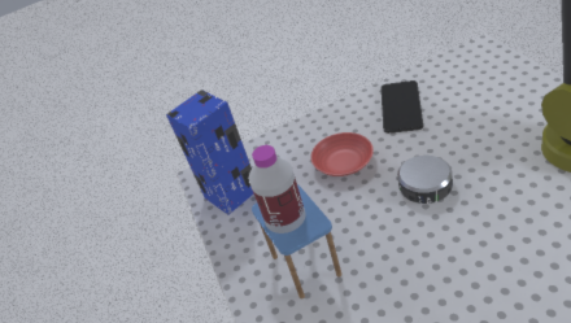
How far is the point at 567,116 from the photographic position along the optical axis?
0.819 meters

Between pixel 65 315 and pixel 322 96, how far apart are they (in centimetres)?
151.6

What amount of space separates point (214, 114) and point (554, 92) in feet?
1.664

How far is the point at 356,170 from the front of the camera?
943mm

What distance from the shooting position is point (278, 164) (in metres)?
0.697

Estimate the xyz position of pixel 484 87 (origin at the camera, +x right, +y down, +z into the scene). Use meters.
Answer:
(0.382, -0.143, 1.068)

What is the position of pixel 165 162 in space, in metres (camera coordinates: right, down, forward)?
(-0.581, 0.005, 2.582)

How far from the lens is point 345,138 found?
102.3 cm

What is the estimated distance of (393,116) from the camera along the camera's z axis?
1.053 metres

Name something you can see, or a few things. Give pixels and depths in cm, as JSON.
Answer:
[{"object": "box", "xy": [213, 149], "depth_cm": 88.2}, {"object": "phone", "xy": [401, 107], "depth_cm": 106.8}, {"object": "bottle", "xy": [275, 191], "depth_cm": 69.7}, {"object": "bowl", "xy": [341, 153], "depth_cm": 101.4}]

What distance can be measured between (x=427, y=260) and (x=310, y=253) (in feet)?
0.579

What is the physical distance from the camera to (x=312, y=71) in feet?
9.410

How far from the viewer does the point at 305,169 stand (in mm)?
1011

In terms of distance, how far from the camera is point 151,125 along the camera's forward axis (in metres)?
2.847
